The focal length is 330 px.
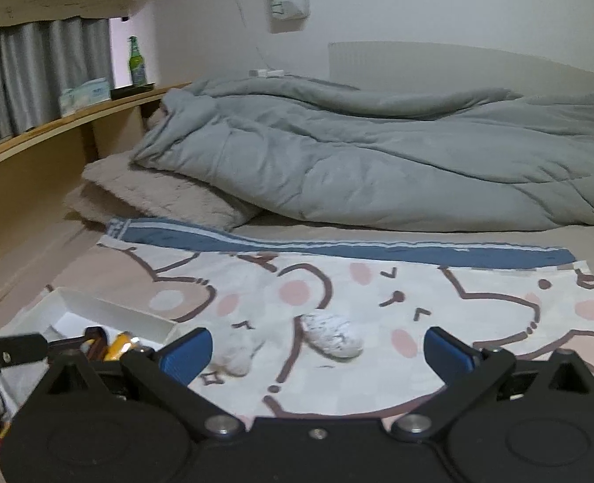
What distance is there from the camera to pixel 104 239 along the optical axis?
0.652 m

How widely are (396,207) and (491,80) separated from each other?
27.98 inches

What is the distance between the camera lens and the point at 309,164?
0.700m

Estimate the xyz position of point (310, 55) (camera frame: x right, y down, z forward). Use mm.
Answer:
(38, -668, 1048)

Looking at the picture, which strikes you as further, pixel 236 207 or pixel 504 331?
pixel 236 207

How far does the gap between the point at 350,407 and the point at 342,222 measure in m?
0.428

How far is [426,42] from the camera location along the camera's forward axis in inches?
35.61

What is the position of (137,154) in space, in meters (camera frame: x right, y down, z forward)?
(-0.357, -0.193, 0.651)

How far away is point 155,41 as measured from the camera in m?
1.121

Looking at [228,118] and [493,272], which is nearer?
[493,272]

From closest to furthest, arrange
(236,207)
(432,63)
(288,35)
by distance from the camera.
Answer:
(236,207) → (432,63) → (288,35)

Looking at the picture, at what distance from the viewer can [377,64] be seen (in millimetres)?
988

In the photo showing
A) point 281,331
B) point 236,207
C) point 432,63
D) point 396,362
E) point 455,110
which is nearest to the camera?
point 396,362

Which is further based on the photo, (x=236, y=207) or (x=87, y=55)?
(x=87, y=55)

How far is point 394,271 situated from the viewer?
1.557 ft

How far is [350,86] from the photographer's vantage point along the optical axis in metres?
1.035

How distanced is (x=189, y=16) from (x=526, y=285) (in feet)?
4.636

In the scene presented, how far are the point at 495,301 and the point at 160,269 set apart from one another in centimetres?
56.5

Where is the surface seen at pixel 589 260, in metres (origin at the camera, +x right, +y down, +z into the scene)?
(0.563, 0.033, 0.447)

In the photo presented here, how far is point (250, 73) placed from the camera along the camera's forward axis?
0.972m

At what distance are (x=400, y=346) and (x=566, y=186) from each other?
55.4 cm

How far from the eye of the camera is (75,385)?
6.9cm

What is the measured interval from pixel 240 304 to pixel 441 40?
105.4 cm
